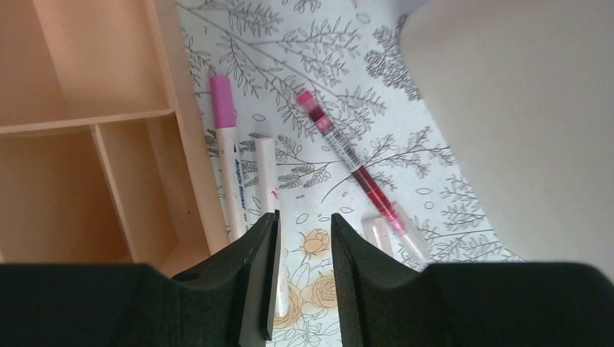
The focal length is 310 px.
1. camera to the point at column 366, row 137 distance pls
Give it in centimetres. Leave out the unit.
20.5
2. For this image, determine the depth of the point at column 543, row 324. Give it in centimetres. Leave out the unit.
3.0
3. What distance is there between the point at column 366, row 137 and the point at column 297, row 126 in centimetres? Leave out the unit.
4.6
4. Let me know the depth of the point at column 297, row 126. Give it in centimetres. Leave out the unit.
20.0
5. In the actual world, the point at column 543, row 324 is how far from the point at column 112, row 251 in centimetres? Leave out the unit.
21.4
